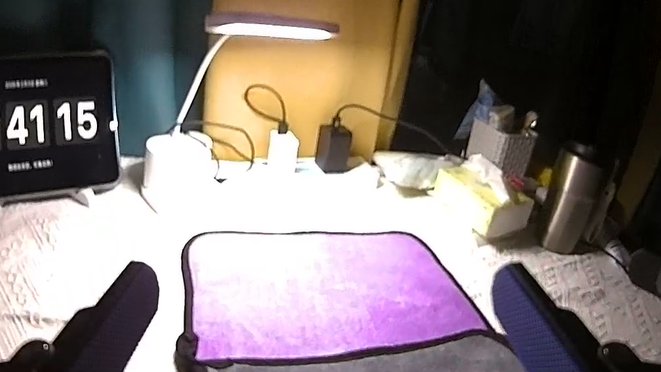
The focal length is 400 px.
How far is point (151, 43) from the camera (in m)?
0.496
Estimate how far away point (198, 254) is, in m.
0.411
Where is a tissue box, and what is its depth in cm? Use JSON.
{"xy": [461, 189], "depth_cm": 53.9}
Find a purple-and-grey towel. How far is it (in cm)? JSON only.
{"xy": [316, 343], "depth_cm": 32.7}
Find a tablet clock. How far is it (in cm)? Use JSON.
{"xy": [28, 124], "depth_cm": 40.7}
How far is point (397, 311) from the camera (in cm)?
38.0
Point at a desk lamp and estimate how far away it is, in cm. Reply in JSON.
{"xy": [177, 159], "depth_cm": 48.5}
